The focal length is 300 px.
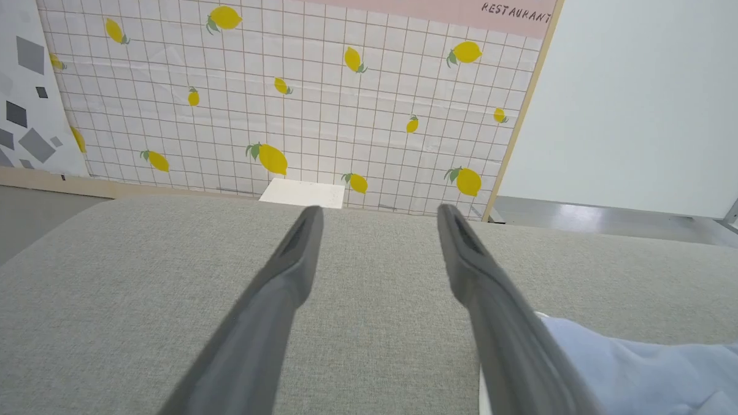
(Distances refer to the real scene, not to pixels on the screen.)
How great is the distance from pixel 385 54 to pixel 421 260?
0.60m

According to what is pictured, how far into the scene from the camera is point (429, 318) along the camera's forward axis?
0.26 m

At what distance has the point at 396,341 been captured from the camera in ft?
0.77

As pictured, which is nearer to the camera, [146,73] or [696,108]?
[146,73]

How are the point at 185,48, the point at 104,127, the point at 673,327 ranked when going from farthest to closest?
1. the point at 104,127
2. the point at 185,48
3. the point at 673,327

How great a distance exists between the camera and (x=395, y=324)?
247mm

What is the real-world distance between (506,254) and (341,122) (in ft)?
1.96

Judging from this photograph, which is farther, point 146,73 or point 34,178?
point 34,178

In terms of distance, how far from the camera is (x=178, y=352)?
0.679 ft

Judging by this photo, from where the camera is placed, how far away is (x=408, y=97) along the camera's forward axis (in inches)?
30.93

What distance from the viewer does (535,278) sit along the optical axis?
31.9 centimetres

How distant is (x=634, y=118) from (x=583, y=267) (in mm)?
1015

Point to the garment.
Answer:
[639,370]

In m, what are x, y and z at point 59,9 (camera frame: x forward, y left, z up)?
(0.653, 0.754, 0.480)

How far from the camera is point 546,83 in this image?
938 mm

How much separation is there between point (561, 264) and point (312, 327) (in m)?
0.29

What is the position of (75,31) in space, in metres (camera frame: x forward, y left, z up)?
(0.681, 0.730, 0.437)

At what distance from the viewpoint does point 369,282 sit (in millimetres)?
286
